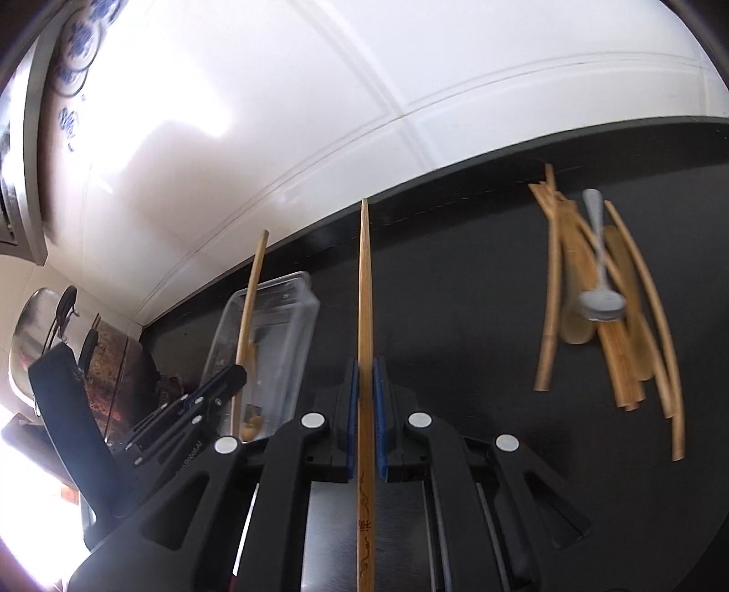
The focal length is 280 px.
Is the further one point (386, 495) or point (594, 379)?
point (386, 495)

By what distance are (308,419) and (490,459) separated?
0.177 feet

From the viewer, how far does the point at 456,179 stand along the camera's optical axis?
0.29m

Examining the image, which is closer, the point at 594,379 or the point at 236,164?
the point at 594,379

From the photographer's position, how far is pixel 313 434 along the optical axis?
0.240ft

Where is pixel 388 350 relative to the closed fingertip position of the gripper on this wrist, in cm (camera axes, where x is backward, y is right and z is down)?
(-13.9, 2.3, 1.1)

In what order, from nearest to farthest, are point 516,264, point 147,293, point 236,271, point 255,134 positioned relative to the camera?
point 516,264
point 255,134
point 236,271
point 147,293

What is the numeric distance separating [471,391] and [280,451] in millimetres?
177

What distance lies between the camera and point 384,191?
33.6 centimetres

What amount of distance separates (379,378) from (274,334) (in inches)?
12.32

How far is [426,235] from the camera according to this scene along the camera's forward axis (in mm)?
313

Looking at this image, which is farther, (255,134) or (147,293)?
(147,293)

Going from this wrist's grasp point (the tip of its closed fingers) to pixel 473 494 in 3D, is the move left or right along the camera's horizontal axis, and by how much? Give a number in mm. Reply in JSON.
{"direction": "right", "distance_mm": 24}

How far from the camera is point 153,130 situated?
0.25m

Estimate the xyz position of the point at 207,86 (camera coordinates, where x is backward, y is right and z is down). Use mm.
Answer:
(-213, -178, -245)

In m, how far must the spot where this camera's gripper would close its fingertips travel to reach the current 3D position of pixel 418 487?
0.13

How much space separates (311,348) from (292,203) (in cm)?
20.3

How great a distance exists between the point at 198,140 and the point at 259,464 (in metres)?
0.39

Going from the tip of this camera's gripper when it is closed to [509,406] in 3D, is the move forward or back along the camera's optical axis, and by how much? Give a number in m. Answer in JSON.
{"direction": "forward", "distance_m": 0.049}

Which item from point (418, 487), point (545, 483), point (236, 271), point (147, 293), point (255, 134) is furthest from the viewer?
point (147, 293)

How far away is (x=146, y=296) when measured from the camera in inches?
28.45

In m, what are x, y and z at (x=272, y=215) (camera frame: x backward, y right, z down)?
(-0.399, -0.139, -0.131)

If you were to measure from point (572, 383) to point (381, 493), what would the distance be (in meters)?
0.17

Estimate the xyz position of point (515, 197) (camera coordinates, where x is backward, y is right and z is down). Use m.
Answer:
(-0.261, 0.165, -0.113)

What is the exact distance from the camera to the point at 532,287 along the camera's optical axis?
21.0 centimetres

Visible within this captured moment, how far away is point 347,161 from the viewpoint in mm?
309

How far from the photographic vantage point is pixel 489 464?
0.06 metres
